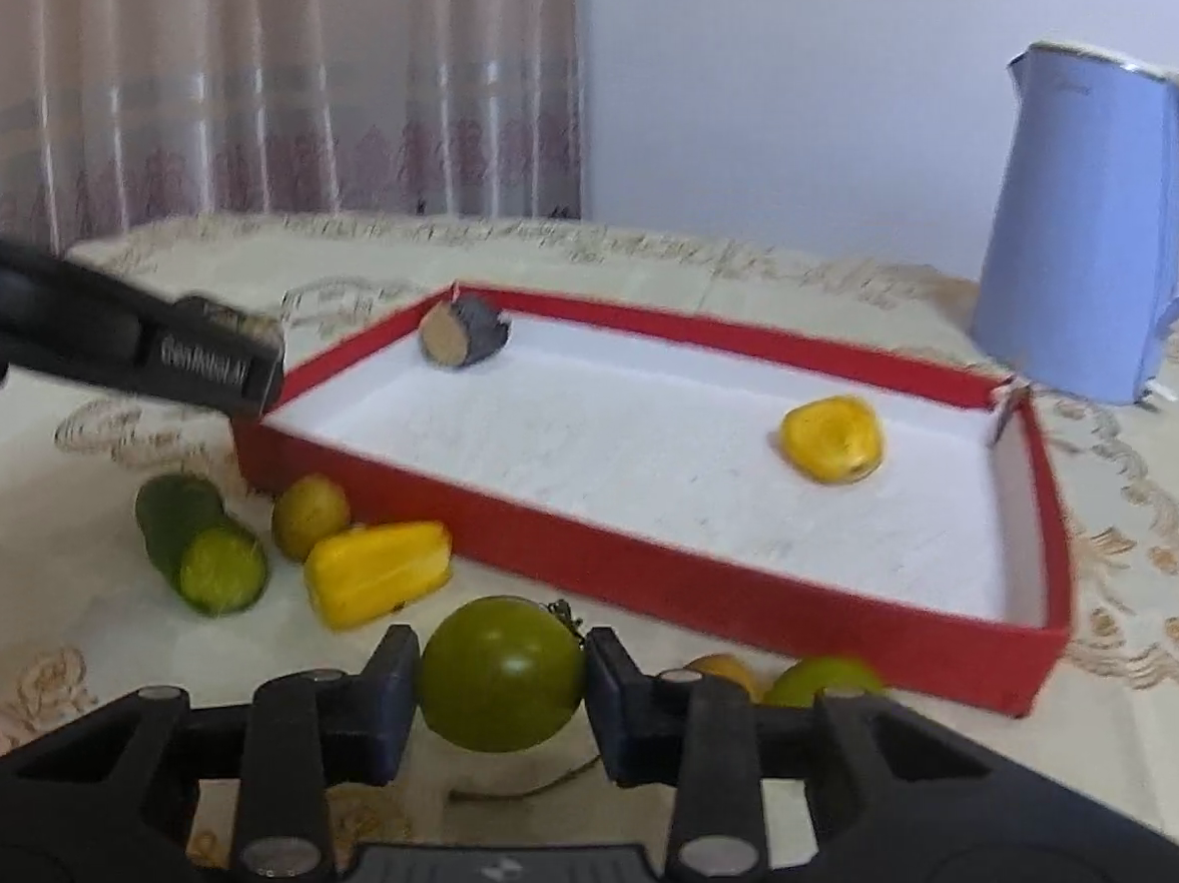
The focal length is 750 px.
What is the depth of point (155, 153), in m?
0.915
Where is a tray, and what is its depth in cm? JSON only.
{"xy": [603, 461], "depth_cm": 31.1}
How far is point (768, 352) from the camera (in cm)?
35.5
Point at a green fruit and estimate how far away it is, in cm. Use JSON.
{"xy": [503, 668], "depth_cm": 12.0}
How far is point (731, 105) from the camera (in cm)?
112.4
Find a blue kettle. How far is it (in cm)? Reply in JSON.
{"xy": [1082, 297], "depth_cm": 35.9}
